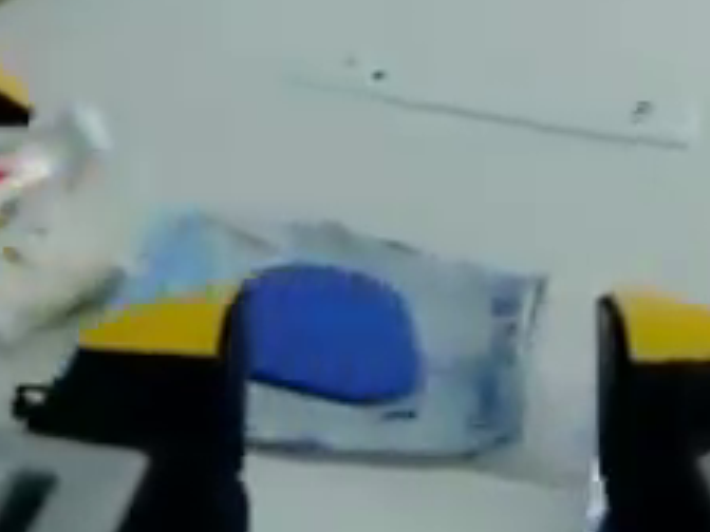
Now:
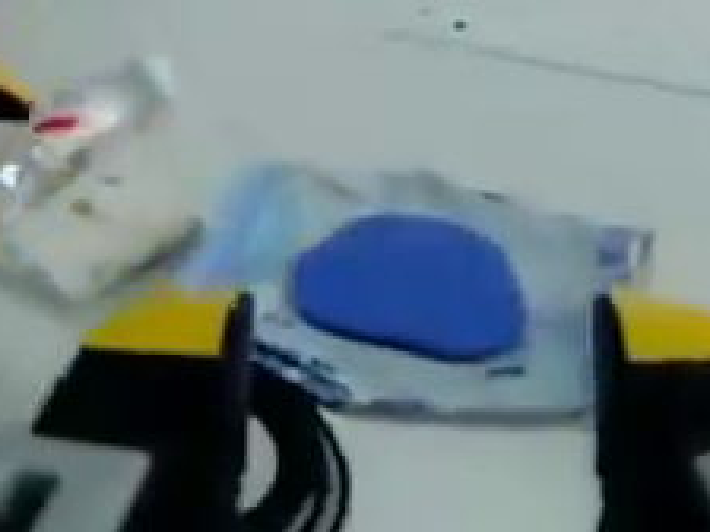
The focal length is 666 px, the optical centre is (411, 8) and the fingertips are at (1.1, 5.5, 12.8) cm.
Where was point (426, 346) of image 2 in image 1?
[324, 389]
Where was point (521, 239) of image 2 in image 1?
[421, 286]
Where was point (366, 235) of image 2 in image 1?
[274, 283]
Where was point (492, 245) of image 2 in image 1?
[393, 292]
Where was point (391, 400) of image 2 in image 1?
[290, 439]
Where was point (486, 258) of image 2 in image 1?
[386, 305]
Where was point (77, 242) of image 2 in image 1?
[8, 287]
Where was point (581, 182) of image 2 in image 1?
[487, 229]
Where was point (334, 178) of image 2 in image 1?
[246, 229]
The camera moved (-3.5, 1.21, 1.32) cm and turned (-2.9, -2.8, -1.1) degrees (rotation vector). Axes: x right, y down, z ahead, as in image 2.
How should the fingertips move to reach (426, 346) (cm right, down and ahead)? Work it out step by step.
Same point in image 1: (324, 389)
Lens distortion: too large to triangulate
Depth by eye: about 25.7 cm
Right of the camera: about 0.6 cm
Down from the camera: about 14.4 cm
From the fingertips = (right, down, depth) - fingertips = (0.6, 14.4, 25.7) - (1.1, 5.5, 12.8) = (-0.5, 8.9, 12.9) cm
Would closing now pinch that exact spot? no
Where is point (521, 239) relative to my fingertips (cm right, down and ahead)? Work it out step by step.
Same point in image 1: (421, 286)
Lens distortion: too large to triangulate
Depth by eye: about 30.5 cm
Right of the camera: about 5.3 cm
Down from the camera: about 11.2 cm
From the fingertips = (right, down, depth) - fingertips = (5.3, 11.2, 30.5) - (1.1, 5.5, 12.8) = (4.2, 5.7, 17.7) cm
Would closing now pinch that exact spot? no
